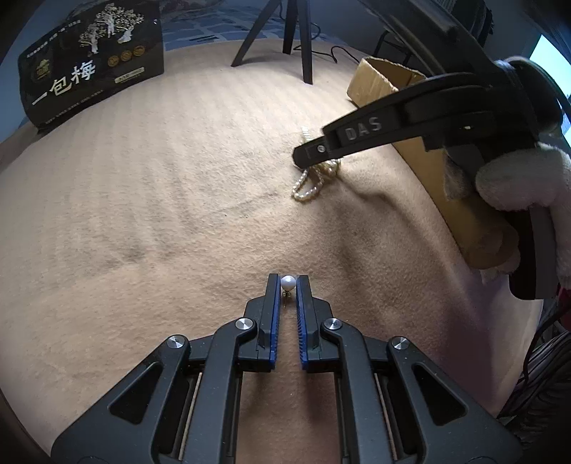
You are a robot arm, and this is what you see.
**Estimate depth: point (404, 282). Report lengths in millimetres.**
145

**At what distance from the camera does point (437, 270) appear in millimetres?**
156

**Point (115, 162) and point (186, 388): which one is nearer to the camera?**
point (186, 388)

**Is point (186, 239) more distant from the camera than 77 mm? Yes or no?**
Yes

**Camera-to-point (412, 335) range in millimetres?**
126

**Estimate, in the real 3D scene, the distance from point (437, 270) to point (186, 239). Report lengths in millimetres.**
200

